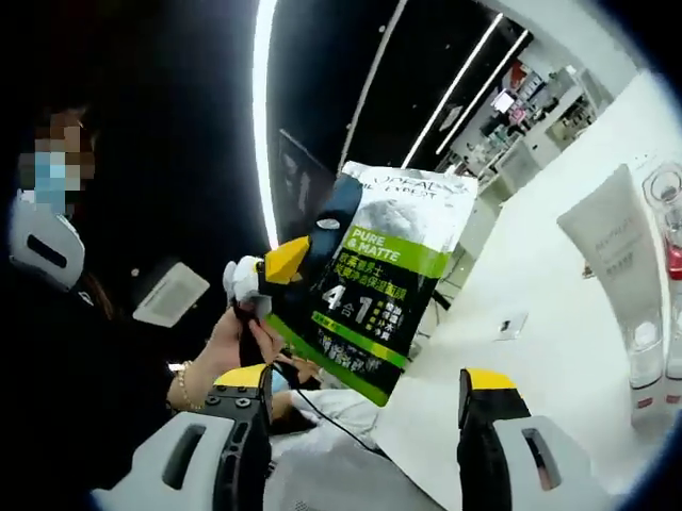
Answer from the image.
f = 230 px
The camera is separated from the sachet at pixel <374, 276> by 5.2 inches.
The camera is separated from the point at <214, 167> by 74.0 inches.
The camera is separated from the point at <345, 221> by 6.2 inches.
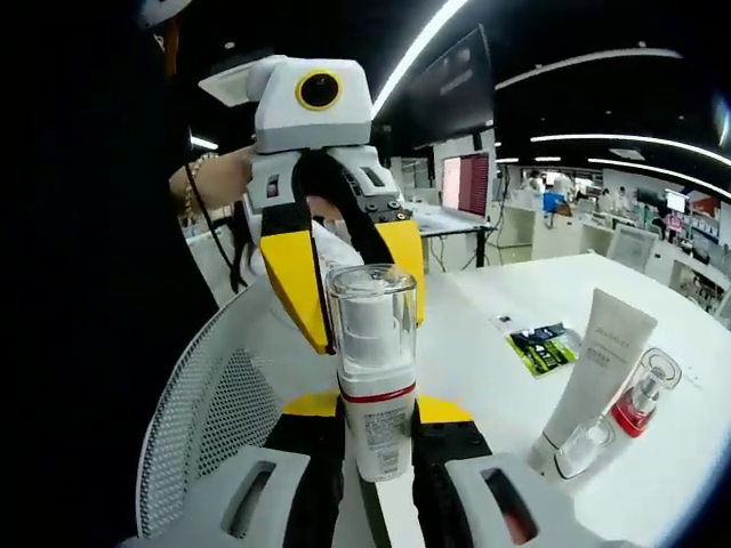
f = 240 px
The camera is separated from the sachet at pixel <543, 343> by 13.6 inches.
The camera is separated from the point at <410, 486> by 6.8 inches.
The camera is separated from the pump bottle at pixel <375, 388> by 3.0 inches.
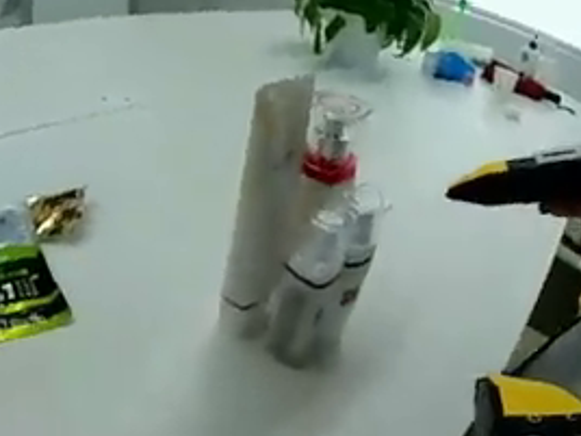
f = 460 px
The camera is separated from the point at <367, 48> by 40.6 inches.
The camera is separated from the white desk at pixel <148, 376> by 11.0 inches.
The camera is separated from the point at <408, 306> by 15.5 inches.
